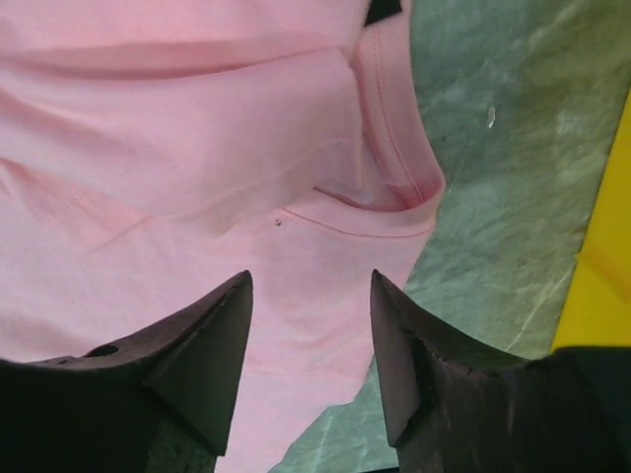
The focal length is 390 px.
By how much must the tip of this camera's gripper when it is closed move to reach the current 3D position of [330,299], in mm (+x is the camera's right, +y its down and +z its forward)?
(9, 17, 65)

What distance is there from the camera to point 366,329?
0.750 feet

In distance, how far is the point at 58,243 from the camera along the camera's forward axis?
0.614ft

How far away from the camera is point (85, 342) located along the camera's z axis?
0.224 m

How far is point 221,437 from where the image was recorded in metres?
0.106

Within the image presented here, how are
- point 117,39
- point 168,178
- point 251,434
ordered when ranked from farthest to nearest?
point 251,434
point 168,178
point 117,39

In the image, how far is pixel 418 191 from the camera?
0.177 metres

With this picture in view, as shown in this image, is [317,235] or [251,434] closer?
[317,235]

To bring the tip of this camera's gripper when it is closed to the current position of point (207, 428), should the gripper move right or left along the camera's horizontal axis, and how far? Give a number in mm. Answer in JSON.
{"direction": "left", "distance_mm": 23}

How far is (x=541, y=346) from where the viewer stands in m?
0.246

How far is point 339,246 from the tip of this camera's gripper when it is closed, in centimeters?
4.7

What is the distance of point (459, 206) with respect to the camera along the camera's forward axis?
0.614ft

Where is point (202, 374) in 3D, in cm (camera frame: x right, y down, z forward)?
(-2.8, 3.3, 9.0)

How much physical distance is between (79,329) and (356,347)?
0.160m

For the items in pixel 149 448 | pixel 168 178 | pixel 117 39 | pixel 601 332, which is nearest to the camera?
pixel 149 448

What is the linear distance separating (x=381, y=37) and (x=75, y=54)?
0.115 metres

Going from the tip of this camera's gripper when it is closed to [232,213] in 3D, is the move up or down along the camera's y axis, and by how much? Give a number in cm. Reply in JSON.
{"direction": "up", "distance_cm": 2.8}

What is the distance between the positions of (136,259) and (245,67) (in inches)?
4.36

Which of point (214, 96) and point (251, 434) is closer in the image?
point (214, 96)

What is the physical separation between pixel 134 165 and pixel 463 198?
14.9 centimetres

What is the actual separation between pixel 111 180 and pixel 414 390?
0.150 metres

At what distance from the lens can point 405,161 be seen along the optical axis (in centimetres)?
17.3

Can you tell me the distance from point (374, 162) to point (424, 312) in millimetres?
87

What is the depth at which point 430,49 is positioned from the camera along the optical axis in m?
0.149

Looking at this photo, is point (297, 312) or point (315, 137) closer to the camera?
point (315, 137)

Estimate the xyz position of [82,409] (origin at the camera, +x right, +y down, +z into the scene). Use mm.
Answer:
(-32, 23, 51)

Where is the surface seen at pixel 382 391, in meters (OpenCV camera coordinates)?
(0.018, 0.049, 0.120)
